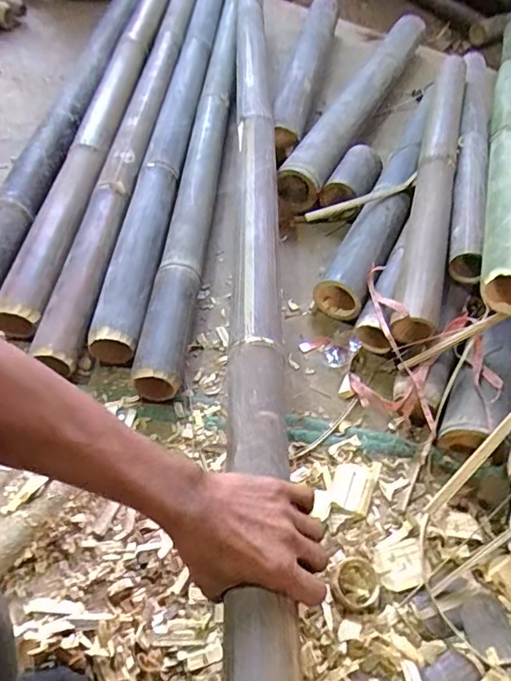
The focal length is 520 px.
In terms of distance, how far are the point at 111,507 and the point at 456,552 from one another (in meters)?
0.372

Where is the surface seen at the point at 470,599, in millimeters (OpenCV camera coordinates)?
(219, 264, 526)

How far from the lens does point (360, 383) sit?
2.231 ft

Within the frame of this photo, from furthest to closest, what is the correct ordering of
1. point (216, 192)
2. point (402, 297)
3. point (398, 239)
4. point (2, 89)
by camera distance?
point (2, 89), point (216, 192), point (398, 239), point (402, 297)

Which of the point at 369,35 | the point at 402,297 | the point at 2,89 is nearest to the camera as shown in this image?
the point at 402,297

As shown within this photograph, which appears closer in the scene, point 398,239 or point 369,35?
point 398,239

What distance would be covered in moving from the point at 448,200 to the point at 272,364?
416 millimetres

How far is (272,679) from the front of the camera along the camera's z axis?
1.266 ft

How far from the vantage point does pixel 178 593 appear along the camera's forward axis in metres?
0.516

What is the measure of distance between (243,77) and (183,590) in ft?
2.725

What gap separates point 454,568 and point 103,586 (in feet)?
1.181

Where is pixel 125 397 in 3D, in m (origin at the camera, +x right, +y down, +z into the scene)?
(-0.161, 0.071, 0.638)

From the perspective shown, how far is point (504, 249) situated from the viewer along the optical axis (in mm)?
589

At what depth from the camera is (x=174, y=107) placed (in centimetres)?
95.3

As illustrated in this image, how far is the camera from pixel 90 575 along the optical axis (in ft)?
1.701

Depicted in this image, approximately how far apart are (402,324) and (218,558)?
38.0cm

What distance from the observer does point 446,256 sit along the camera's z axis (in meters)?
0.697

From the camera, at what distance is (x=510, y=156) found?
2.509ft

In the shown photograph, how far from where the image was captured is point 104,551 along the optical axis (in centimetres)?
53.3

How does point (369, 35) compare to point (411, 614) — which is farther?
point (369, 35)

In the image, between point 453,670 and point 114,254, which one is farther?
point 114,254

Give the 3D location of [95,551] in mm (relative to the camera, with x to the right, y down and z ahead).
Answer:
(-165, 218, 532)

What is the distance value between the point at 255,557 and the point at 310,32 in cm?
112.9
